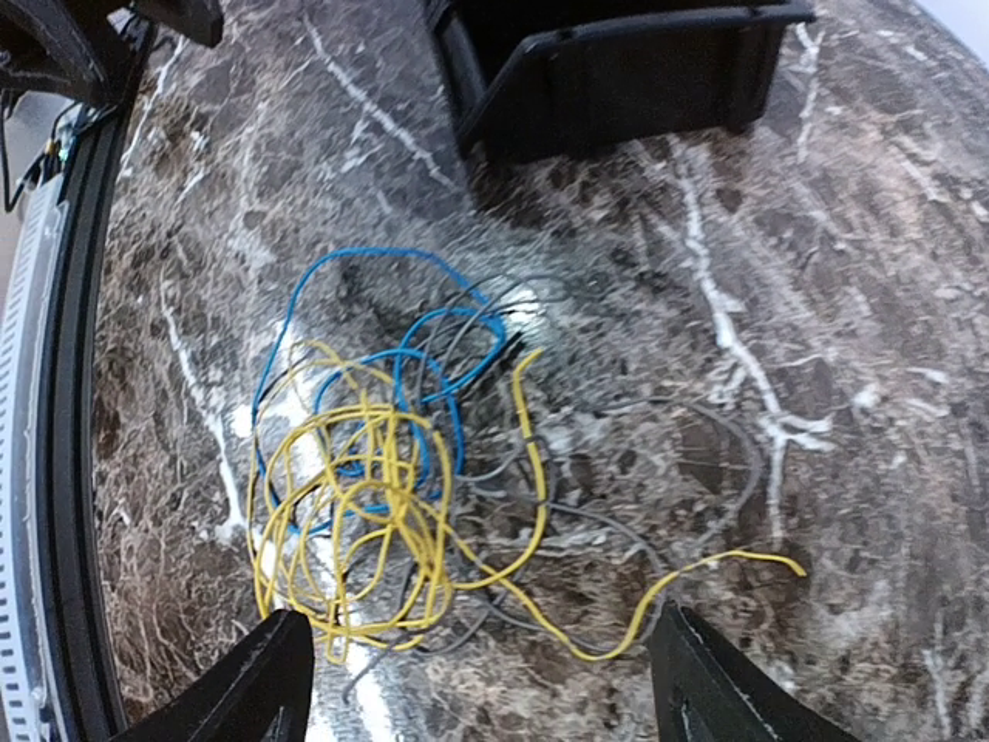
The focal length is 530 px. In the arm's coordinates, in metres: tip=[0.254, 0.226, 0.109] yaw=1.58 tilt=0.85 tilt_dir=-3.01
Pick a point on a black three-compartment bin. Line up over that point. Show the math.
Black three-compartment bin: at (547, 76)
Where the gripper would land: (519, 613)
Offset right in the picture ≈ 0.024 m
Offset up in the picture ≈ 0.204 m
Picture right, in the arm's axes = (cos(yaw), sin(yaw)) = (cos(1.58), sin(1.58)) = (-0.009, 1.000)
Picture up, in the arm's axes = (-sin(yaw), cos(yaw)) = (-1.000, -0.009)
Move = offset right * picture right + offset up * picture up = 0.024 * (-0.009, 1.000) + 0.204 * (-1.000, -0.009) = (-0.204, 0.022) m
Target = tip + move = (0.254, 0.226) + (-0.204, 0.022) = (0.050, 0.248) m
Distance to move = sqrt((-0.204)^2 + 0.022^2) = 0.205 m
Lined up before moving (within 0.02 m)? 0.205 >= 0.02, so no
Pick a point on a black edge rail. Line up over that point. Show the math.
Black edge rail: at (95, 718)
Where the gripper would land: (519, 613)
Offset right in the picture ≈ -0.222 m
Offset up in the picture ≈ -0.083 m
Picture right, in the arm's axes = (cos(yaw), sin(yaw)) = (cos(1.58), sin(1.58)) = (-0.009, 1.000)
Picture up, in the arm's axes = (-sin(yaw), cos(yaw)) = (-1.000, -0.009)
Move = offset right * picture right + offset up * picture up = -0.222 * (-0.009, 1.000) + (-0.083) * (-1.000, -0.009) = (0.085, -0.221) m
Target = tip + move = (0.254, 0.226) + (0.085, -0.221) = (0.339, 0.005) m
Distance to move = sqrt(0.085^2 + (-0.221)^2) = 0.237 m
Lined up before moving (within 0.02 m)? 0.237 >= 0.02, so no
